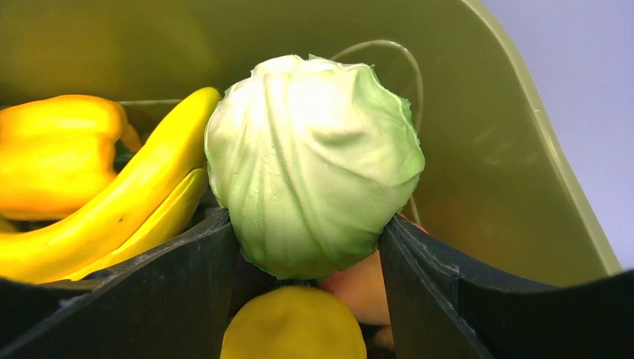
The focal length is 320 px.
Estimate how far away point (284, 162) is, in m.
0.104
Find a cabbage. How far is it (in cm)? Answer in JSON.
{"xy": [315, 160], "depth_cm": 10.4}
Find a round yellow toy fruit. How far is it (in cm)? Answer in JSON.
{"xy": [296, 323], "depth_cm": 14.9}
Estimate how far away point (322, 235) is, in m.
0.111
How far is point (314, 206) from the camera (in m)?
0.107
